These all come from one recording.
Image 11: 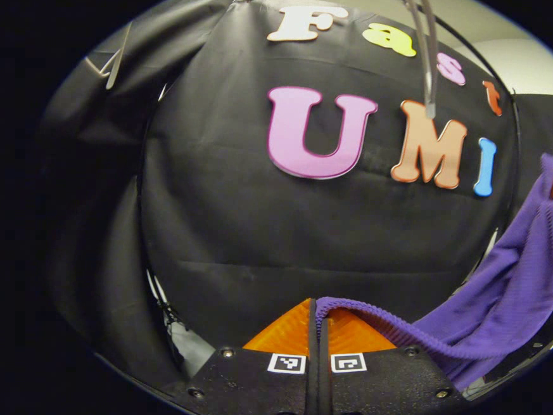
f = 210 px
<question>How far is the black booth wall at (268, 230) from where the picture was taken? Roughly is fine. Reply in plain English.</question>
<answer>Close to 52 cm.</answer>
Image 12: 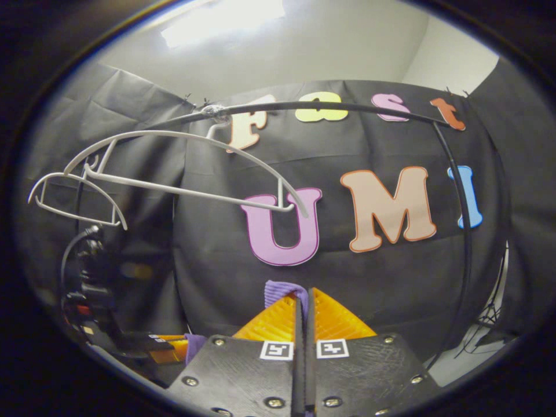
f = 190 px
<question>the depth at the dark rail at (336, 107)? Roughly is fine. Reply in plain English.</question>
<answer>Looks like 27 cm.</answer>
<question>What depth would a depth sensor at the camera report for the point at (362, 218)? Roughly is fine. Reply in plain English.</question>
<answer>I'd say 56 cm.</answer>
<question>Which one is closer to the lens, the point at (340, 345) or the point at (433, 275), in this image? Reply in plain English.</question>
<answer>The point at (340, 345) is nearer.</answer>
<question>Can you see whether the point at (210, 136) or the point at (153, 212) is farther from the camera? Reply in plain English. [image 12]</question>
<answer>The point at (153, 212) is the more distant one.</answer>
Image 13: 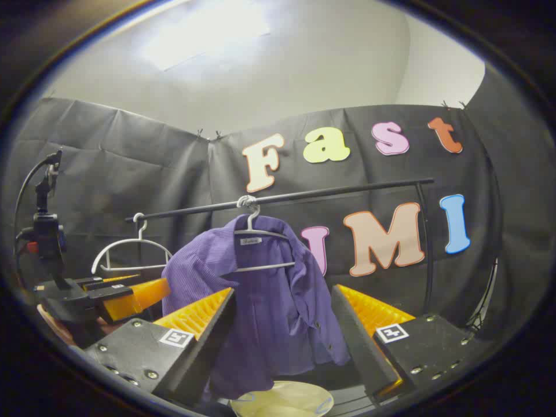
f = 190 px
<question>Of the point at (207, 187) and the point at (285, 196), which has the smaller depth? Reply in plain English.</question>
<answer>Pretty sure it's the point at (285, 196).</answer>
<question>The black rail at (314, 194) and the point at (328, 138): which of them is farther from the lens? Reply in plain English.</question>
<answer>Probably the point at (328, 138).</answer>
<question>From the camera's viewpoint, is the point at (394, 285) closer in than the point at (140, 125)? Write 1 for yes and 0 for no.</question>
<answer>1</answer>
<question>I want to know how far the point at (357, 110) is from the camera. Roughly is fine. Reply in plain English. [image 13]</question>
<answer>That's 89 cm.</answer>
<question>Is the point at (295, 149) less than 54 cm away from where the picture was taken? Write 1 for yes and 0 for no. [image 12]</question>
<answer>0</answer>
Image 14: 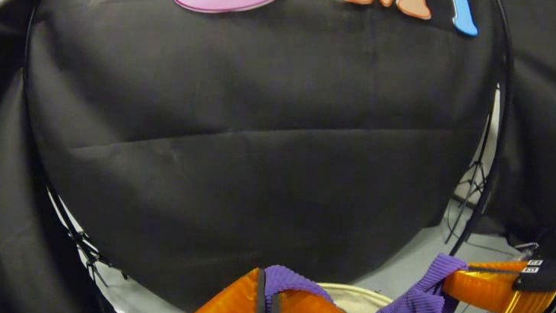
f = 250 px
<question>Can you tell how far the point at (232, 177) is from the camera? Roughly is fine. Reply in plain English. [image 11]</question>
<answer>49 cm from the camera.</answer>
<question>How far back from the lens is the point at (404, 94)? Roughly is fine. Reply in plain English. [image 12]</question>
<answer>Somewhere near 65 cm.</answer>
